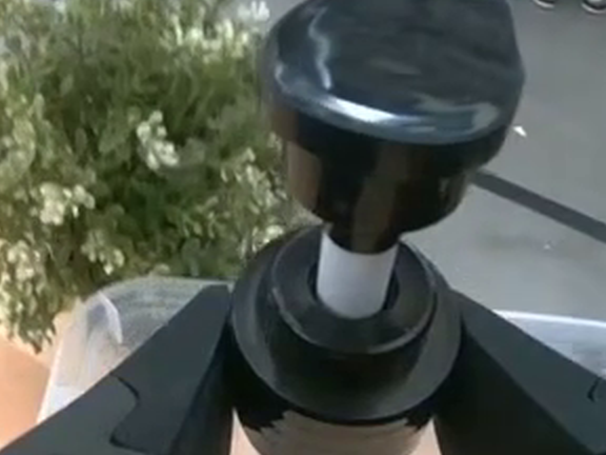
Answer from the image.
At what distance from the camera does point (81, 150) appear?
27.1 centimeters

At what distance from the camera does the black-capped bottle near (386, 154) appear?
6.2 centimeters

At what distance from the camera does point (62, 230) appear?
25.9 centimeters

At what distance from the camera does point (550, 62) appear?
241.1 centimeters

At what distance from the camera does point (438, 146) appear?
6.2 centimeters

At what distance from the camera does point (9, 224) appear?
26.1 centimeters

